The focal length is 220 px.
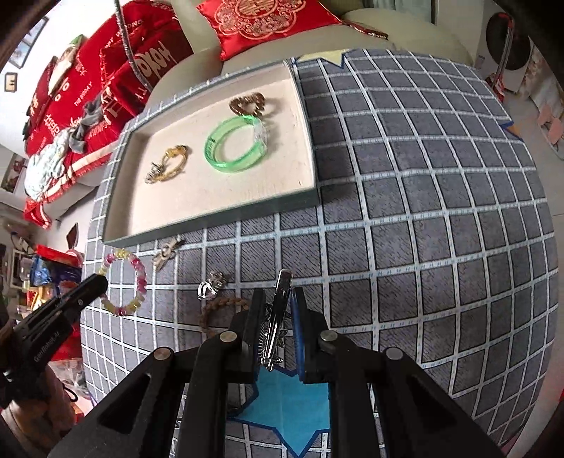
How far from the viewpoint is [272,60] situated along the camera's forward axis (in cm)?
41.1

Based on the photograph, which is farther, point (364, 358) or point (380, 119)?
point (380, 119)

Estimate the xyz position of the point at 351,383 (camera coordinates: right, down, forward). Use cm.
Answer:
(2.2, 4.1, 5.0)

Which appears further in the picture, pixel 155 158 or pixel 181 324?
pixel 155 158

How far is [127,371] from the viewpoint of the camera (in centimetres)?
21.5

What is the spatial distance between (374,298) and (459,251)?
9.1cm

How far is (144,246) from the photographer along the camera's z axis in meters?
0.247

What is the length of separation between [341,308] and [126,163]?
1.218ft

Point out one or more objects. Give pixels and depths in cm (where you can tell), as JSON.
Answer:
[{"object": "green bangle", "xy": [234, 144]}, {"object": "grey checked cloth", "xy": [423, 211], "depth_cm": 15.7}, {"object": "gold bracelet", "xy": [173, 162]}, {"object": "silver hair clip", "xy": [276, 317], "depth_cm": 11.6}, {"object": "brown braided band", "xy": [219, 306]}]

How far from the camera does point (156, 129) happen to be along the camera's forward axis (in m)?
0.296

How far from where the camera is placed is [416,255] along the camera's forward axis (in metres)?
0.152

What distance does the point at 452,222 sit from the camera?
0.476 ft

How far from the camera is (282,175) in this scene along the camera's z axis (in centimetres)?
20.4

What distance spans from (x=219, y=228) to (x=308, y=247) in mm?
93

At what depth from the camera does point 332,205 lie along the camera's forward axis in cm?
18.4

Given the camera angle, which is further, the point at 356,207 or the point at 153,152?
the point at 153,152

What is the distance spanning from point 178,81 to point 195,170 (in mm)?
474

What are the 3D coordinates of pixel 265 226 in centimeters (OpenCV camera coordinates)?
(-1.0, -1.4, 19.9)
